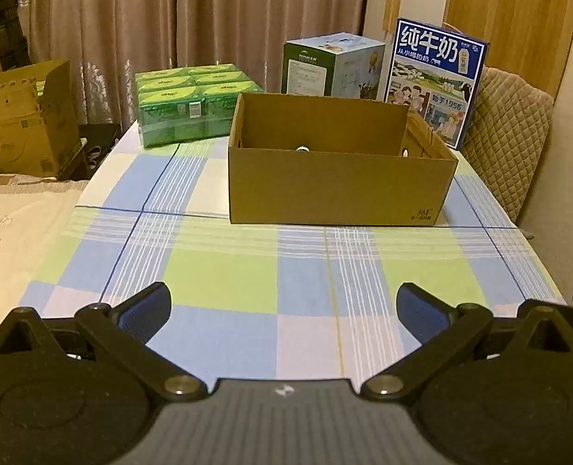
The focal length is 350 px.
Question: From where this photo was taken, how far away is the white-green carton at [332, 64]?
a: 614 mm b: 1285 mm
Answer: a

Question: Is point [184, 293] less than 170 mm from the camera?
a: No b: Yes
Answer: a

Question: camera-to-checked tablecloth at [223, 277] minus camera-to-point [522, 363]?
a: 209 mm b: 379 mm c: 686 mm
Answer: b

Question: The green shrink-wrapped pack at [189, 110]: how much farther than the open brown cardboard box at [335, 189]?
a: 234 mm b: 159 mm c: 343 mm
Answer: b

Question: In terms of distance from the camera, by what margin does the padded chair at [511, 137] exceed the blue milk carton at [434, 80]?
a: 601 mm b: 294 mm c: 71 mm d: 144 mm
Answer: d

Question: What's the z-distance of point [431, 2] from the camera?
a: 746 mm b: 348 mm c: 76 mm d: 163 mm
Answer: a

Question: Is point [418, 311] less than 56 mm from the camera?
a: Yes b: No
Answer: b

Question: Estimate the true distance between the open brown cardboard box at [335, 189] and the checked tablecloth at [223, 277].
a: 196 mm b: 111 mm c: 63 mm d: 35 mm
Answer: a

